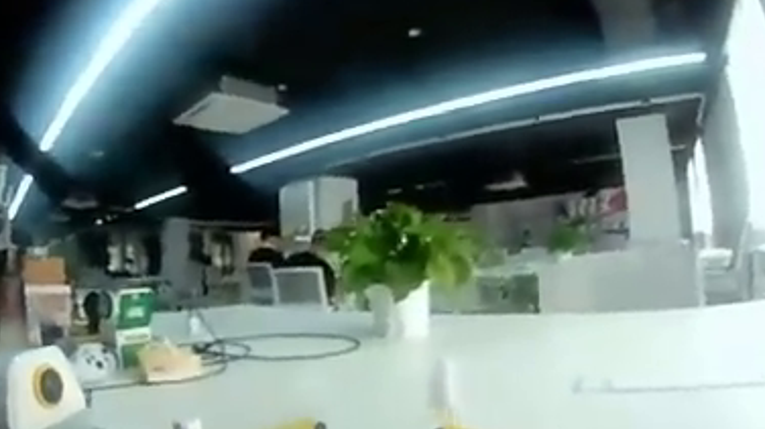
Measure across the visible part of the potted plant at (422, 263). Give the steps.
Physical span ~ 30.9 cm
Opposite edges: (356, 292), (476, 240)
Span in the image = sqrt((476 - 356)**2 + (292 - 240)**2) = 131 px
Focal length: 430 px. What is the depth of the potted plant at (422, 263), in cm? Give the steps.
Distance from the camera = focal length * physical span / span in the image = 430 * 30.9 / 131 = 101.4 cm
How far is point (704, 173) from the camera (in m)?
4.329
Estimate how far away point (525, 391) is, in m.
0.530
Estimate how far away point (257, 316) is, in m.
1.529
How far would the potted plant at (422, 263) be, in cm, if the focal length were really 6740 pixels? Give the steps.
Distance from the camera = focal length * physical span / span in the image = 6740 * 30.9 / 131 = 1589.8 cm
